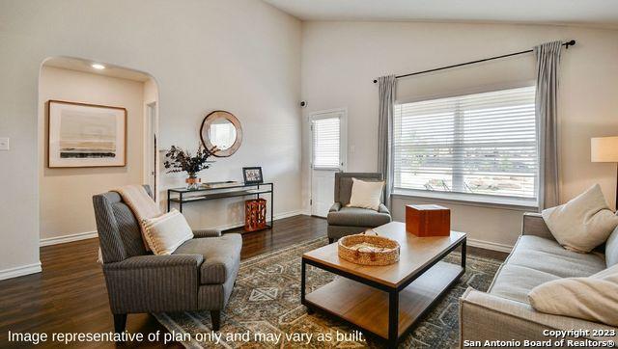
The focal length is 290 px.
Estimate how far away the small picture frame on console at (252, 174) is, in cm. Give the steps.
Opposite edges: (242, 175), (262, 175)
Actual size ≈ 33.6 cm
Size in pixels = 262 - 242 = 20 px
Depth = focal length × actual size / size in pixels = 290 × 33.6 / 20 = 487.2 cm
